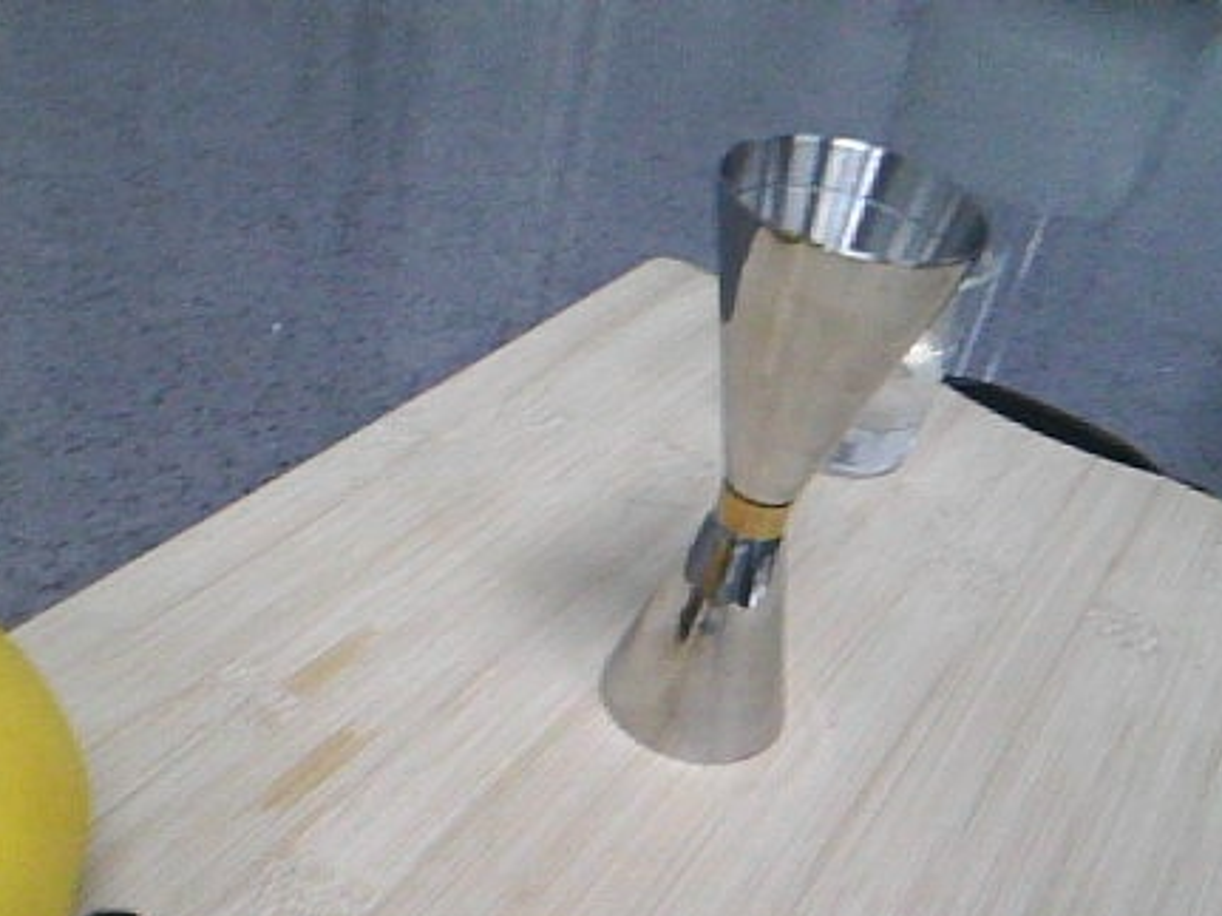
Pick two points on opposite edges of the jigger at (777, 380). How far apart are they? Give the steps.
Real span ≈ 12.3 cm
Edges: (630, 733), (875, 147)
Span in the image = √((875 − 630)² + (733 − 147)²) = 635 px
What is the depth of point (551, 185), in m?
0.544
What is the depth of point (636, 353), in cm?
41.8
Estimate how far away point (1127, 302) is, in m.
0.558
